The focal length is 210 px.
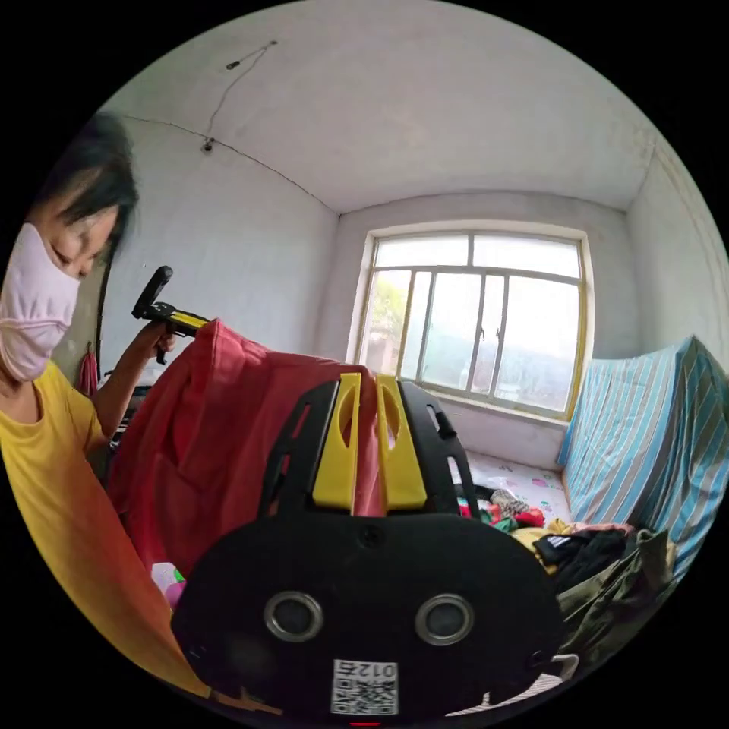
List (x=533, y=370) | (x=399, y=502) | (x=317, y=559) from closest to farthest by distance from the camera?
(x=317, y=559), (x=399, y=502), (x=533, y=370)

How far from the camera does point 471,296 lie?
1905 mm

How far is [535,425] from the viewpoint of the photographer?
4.807ft

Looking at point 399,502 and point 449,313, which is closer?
point 399,502

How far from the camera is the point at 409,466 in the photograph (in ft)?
0.225

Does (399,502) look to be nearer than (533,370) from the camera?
Yes

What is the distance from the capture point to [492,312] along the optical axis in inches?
70.94

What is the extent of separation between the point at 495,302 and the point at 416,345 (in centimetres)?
93.7

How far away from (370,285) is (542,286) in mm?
1916

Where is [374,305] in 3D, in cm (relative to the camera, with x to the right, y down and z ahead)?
(10.5, -82.1, 254.0)

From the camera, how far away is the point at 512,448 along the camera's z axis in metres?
1.565

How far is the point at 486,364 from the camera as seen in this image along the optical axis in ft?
6.091

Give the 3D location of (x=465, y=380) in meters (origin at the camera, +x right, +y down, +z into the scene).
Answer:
(0.982, 0.081, 1.964)

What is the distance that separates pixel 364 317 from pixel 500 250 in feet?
5.629

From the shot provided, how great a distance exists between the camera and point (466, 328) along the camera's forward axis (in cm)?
195.1

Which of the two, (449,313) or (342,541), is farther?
(449,313)

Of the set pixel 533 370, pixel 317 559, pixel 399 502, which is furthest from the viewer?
pixel 533 370

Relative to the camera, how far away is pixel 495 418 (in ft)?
5.453

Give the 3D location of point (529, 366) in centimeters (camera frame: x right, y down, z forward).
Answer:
(151.5, -5.7, 163.2)

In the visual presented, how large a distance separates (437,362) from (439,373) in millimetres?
120

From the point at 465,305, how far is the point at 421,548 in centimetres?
226.0

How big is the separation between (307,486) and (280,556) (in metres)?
0.025

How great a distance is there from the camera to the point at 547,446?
4.569 feet
